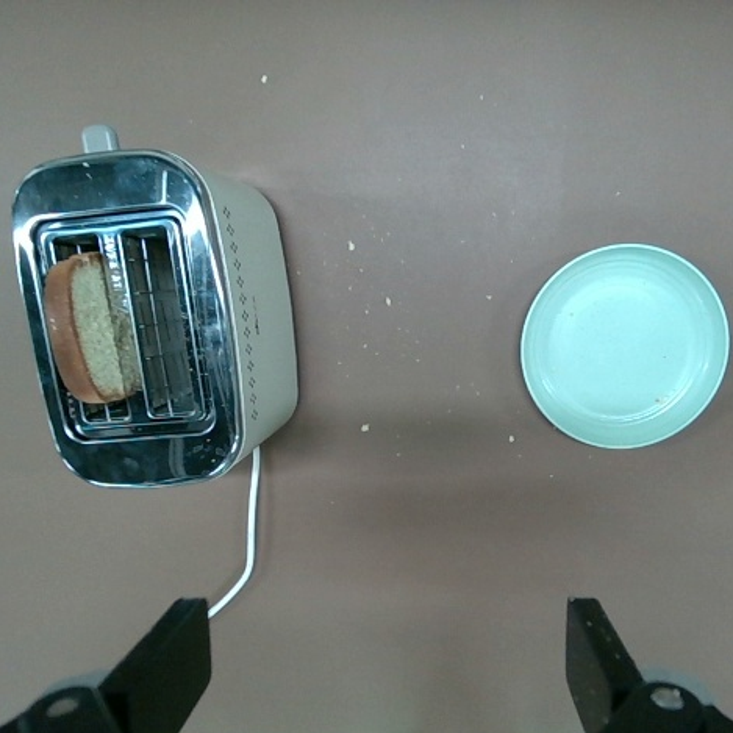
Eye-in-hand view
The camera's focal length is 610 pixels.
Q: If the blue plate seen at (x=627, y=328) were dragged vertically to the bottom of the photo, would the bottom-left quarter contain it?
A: no
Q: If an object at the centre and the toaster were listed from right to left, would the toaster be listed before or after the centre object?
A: after
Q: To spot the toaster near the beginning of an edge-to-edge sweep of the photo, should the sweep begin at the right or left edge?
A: left
